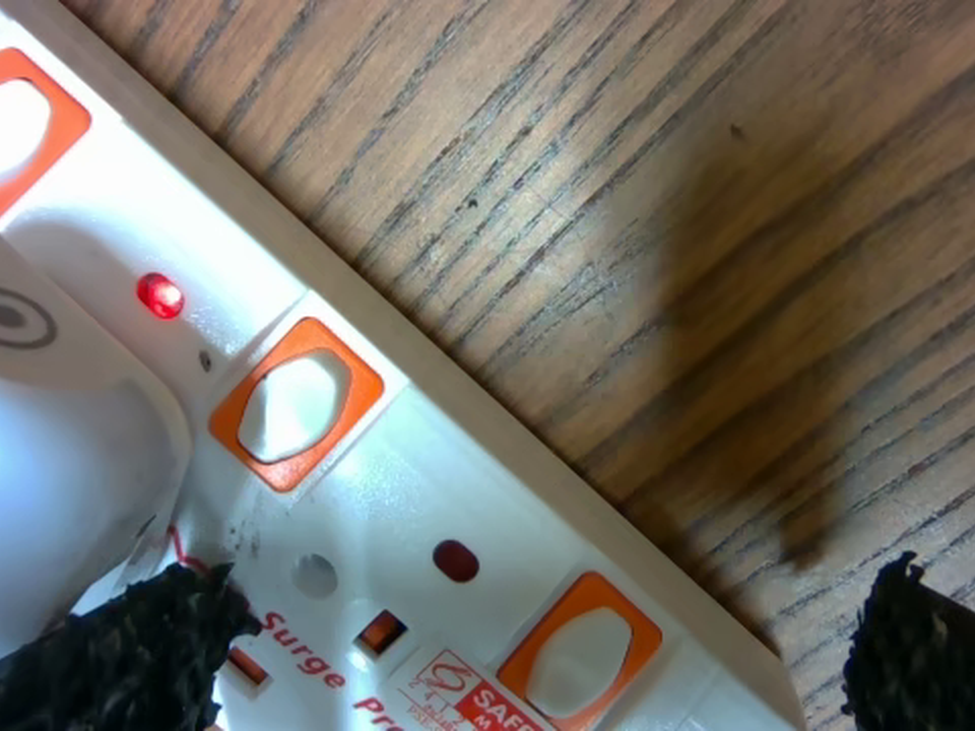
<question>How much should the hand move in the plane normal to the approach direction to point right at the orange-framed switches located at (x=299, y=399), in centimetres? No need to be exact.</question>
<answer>3 centimetres to the left, 3 centimetres up</answer>
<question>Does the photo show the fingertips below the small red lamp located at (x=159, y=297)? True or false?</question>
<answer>true</answer>
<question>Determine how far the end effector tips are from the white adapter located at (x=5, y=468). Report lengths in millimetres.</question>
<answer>approximately 66 millimetres</answer>
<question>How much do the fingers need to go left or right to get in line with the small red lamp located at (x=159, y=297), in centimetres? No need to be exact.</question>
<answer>5 centimetres to the left</answer>
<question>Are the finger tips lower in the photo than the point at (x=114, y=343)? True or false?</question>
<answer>true</answer>
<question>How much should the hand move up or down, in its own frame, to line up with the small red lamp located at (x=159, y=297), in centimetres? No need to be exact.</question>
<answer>4 centimetres up</answer>
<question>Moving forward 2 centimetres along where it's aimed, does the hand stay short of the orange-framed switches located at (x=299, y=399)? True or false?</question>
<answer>false</answer>
